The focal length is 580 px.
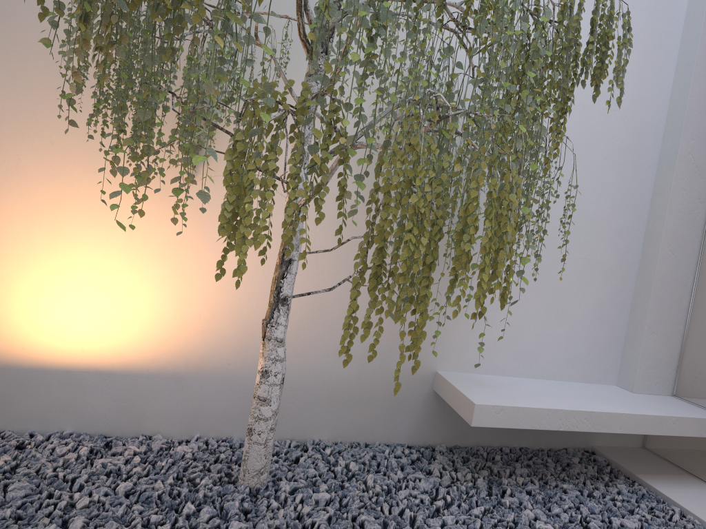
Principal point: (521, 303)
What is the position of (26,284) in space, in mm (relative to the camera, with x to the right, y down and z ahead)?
(-2062, -79, 2439)

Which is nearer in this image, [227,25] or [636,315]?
[227,25]

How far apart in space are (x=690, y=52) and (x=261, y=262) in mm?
2843

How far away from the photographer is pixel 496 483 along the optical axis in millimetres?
2798

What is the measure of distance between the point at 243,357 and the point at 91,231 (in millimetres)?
831

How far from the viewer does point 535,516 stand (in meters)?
2.45

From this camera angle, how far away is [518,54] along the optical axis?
7.01 feet

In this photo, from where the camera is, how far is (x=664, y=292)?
136 inches

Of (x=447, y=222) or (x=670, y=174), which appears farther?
(x=670, y=174)

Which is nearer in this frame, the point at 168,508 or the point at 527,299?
the point at 168,508

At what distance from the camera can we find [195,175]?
263cm

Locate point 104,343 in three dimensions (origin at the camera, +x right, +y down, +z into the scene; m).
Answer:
(-1.82, 0.18, 2.57)

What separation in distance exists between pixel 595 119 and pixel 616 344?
1352 millimetres

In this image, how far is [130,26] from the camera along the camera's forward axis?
1680mm

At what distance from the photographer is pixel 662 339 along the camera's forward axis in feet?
11.4

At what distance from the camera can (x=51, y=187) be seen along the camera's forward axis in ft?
7.99

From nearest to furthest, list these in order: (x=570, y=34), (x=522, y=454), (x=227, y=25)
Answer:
(x=227, y=25) → (x=570, y=34) → (x=522, y=454)

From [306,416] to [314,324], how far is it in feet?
1.55

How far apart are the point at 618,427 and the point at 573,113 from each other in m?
1.76

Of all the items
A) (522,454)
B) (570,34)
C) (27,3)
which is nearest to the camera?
(570,34)

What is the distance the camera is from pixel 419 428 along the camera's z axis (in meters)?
3.16

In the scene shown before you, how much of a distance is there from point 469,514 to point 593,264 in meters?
1.66

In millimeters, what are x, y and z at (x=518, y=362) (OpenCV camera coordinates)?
(21, 340, 3342)
